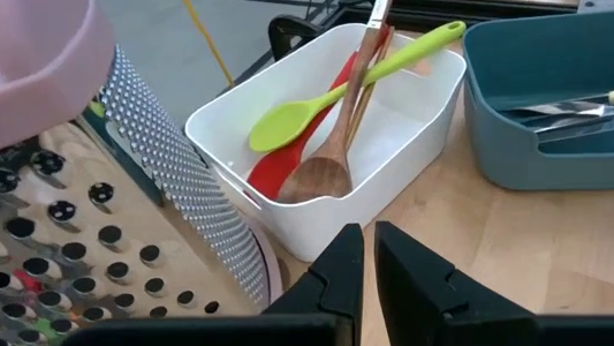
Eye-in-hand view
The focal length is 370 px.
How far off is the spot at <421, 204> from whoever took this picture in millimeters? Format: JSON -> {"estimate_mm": 294}
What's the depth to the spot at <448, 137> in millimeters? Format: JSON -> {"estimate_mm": 338}
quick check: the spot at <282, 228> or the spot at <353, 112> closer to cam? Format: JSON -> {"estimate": "spot at <282, 228>"}
